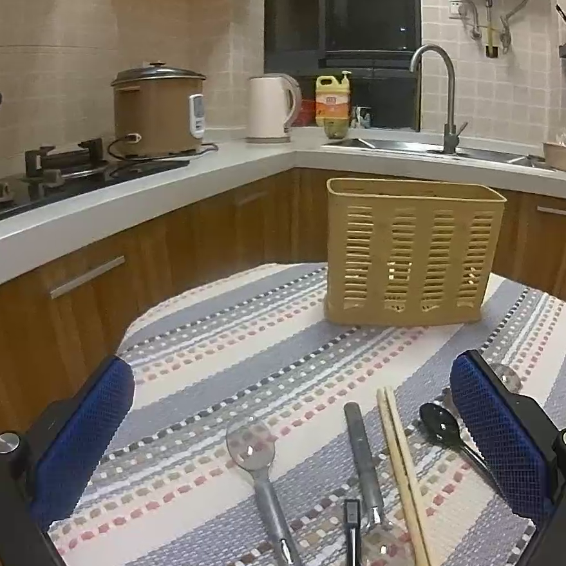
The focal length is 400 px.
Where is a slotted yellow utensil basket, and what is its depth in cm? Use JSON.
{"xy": [411, 252], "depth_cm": 39.2}
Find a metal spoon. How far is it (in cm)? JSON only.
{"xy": [265, 487], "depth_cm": 23.6}
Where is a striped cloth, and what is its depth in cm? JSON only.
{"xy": [195, 390], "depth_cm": 32.9}
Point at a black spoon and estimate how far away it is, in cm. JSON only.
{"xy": [441, 425], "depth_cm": 27.2}
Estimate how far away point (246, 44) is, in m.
1.551
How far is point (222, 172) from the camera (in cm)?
77.6
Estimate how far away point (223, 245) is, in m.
0.874
